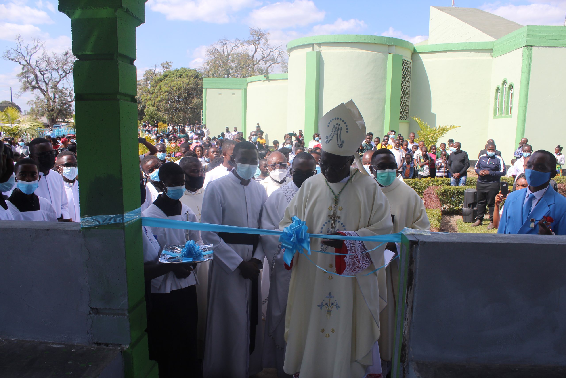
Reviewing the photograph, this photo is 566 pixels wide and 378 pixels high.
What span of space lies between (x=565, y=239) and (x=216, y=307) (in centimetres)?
252

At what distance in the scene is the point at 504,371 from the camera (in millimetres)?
2375

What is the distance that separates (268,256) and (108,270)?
1424 millimetres

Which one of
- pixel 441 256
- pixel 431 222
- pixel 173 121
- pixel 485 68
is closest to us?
pixel 441 256

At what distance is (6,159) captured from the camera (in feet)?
11.5

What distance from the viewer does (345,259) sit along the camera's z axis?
9.70 ft

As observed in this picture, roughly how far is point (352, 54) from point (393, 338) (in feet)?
60.0

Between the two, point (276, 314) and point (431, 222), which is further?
point (431, 222)

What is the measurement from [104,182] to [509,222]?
3.41m

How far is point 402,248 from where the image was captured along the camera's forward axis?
254 centimetres

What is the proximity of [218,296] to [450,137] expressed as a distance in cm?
1922

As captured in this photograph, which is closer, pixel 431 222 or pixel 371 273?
pixel 371 273

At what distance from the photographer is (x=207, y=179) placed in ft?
21.4

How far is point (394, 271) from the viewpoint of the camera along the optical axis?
3.57 m

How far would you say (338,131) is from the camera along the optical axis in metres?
3.03

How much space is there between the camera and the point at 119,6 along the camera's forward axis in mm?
2377

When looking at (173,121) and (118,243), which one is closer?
(118,243)

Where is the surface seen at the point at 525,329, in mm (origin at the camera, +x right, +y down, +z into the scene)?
(1384, 800, 2396)

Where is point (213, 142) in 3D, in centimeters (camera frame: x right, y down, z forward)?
(-395, -264, 2384)

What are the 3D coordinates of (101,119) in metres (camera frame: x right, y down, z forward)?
(-1.07, -0.41, 2.47)

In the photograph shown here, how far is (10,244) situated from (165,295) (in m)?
1.08

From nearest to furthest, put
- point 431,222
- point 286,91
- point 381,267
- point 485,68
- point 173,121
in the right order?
point 381,267, point 431,222, point 485,68, point 286,91, point 173,121

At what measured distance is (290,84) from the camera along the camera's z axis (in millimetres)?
21953
